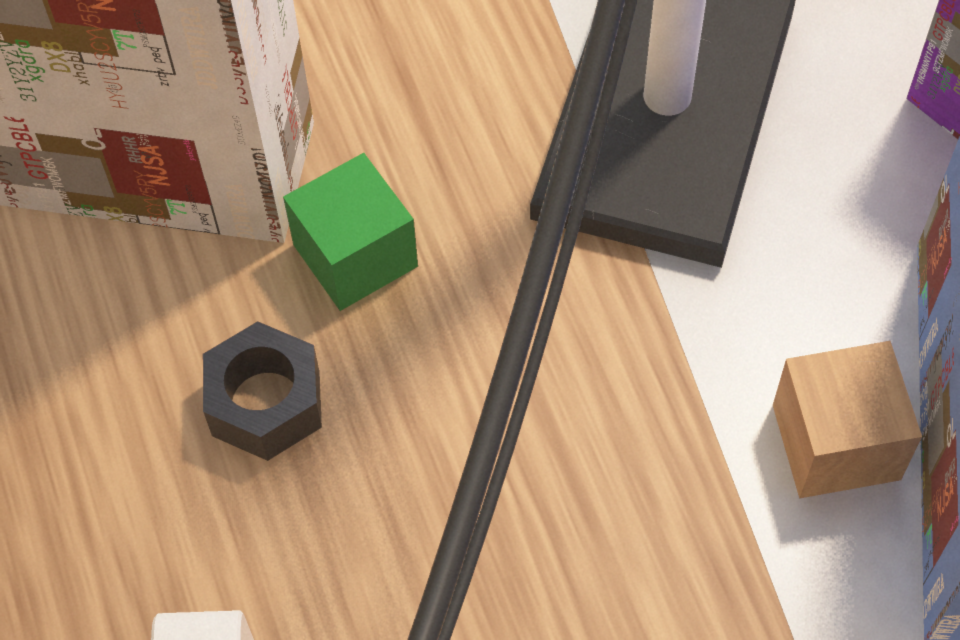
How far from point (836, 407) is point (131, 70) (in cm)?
25.4

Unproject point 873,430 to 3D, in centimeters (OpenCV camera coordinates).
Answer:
(12.8, 3.6, 58.9)

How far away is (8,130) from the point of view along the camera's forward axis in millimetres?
629

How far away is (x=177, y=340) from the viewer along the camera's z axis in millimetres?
650

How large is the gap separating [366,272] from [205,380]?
70 mm

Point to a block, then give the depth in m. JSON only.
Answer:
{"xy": [352, 231], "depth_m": 0.631}

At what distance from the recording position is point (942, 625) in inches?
22.54

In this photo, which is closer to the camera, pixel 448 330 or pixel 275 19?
pixel 275 19

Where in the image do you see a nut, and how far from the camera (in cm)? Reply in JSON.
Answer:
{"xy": [248, 362], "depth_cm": 63.3}

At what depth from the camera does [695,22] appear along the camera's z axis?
62.7cm

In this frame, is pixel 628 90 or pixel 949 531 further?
pixel 628 90

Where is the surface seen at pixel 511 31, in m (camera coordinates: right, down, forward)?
(0.012, -0.114, 0.712)

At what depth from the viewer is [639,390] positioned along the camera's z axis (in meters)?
0.638

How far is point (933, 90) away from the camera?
26.61 inches

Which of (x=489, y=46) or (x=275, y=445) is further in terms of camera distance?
(x=489, y=46)

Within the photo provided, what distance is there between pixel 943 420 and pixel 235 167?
25.3 cm

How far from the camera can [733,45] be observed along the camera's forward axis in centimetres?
68.9

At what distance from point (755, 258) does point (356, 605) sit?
19.4 cm

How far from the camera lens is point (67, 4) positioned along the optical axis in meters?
0.557
